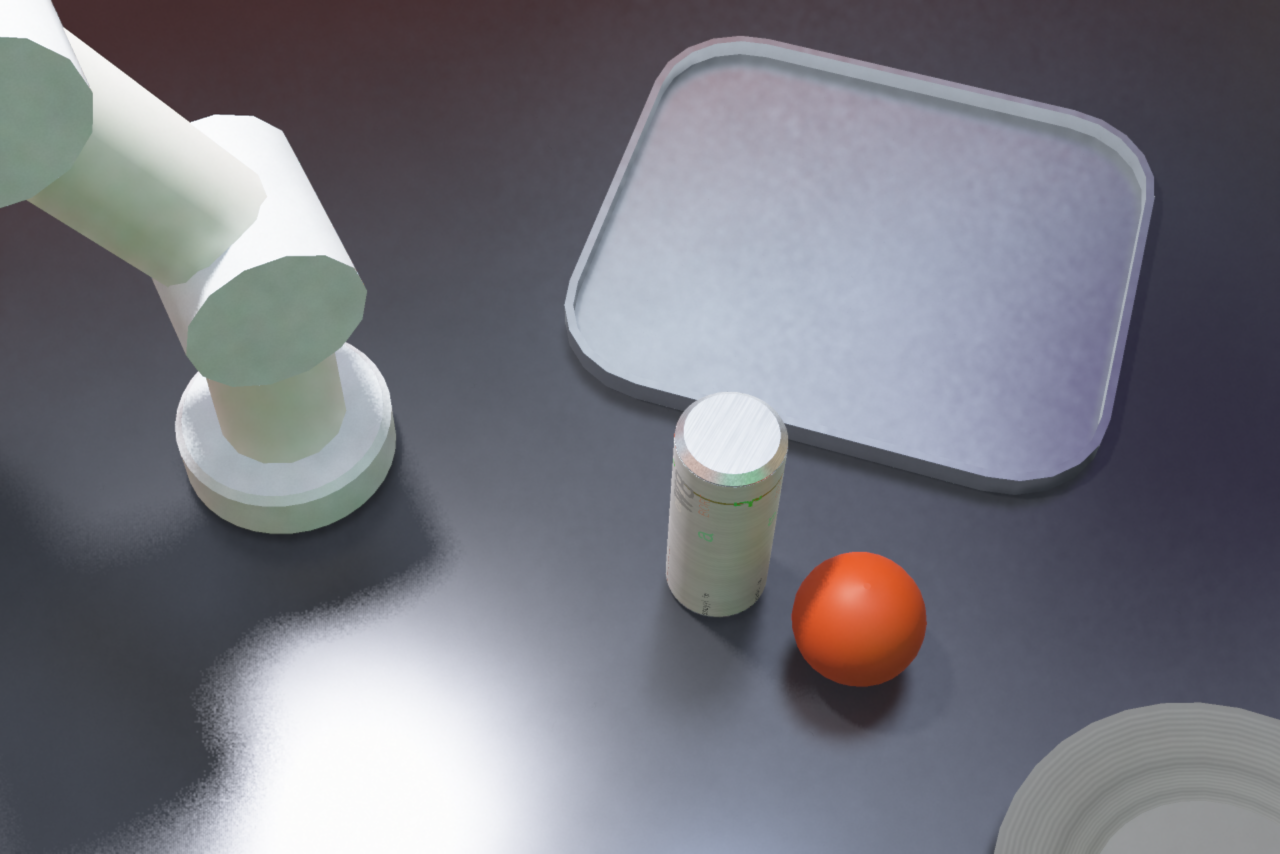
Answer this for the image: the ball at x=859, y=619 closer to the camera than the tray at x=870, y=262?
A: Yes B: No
A
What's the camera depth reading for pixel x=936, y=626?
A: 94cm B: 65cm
A
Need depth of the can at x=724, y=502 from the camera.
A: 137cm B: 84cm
B
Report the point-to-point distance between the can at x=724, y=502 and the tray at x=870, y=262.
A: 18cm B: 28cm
B
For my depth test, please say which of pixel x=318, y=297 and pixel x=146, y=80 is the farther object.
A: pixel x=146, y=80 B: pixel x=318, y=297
A
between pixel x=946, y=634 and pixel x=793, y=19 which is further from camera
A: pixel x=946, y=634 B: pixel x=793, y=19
B
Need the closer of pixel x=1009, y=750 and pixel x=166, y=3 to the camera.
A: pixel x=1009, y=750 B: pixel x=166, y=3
A
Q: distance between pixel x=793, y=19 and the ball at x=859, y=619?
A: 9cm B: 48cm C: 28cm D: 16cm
B
